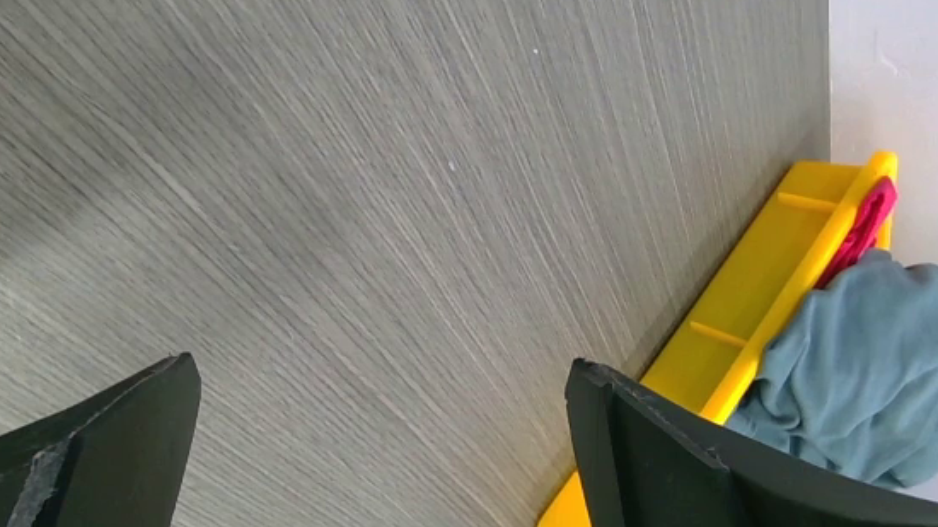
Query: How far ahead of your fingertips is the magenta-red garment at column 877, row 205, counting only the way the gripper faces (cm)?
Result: That'd be 24.3 centimeters.
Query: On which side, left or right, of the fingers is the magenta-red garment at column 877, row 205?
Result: Right for the magenta-red garment at column 877, row 205.
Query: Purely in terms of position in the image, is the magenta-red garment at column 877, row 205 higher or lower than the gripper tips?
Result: The magenta-red garment at column 877, row 205 is higher in the image.
